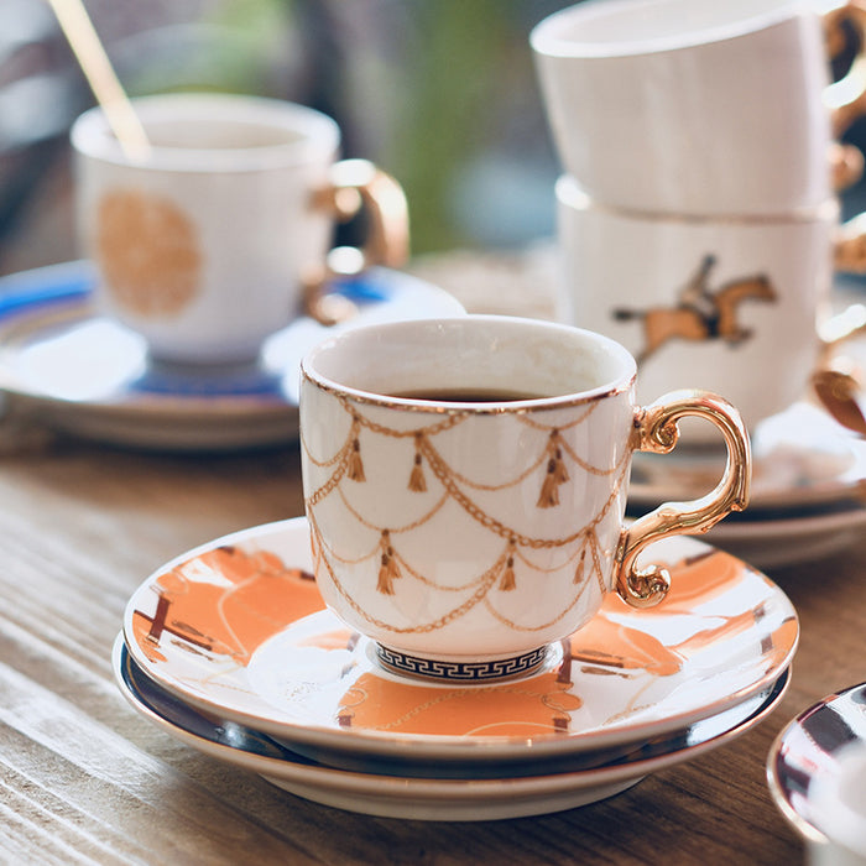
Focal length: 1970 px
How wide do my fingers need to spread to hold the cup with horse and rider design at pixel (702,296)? Looks like 8.0cm.
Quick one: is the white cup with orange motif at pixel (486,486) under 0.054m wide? no
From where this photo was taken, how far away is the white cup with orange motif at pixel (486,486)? The white cup with orange motif at pixel (486,486) sits about 43.6cm away.
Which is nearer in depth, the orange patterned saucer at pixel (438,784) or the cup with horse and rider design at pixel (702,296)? The orange patterned saucer is nearer the lens.
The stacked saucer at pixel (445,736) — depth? Roughly 41.5cm.
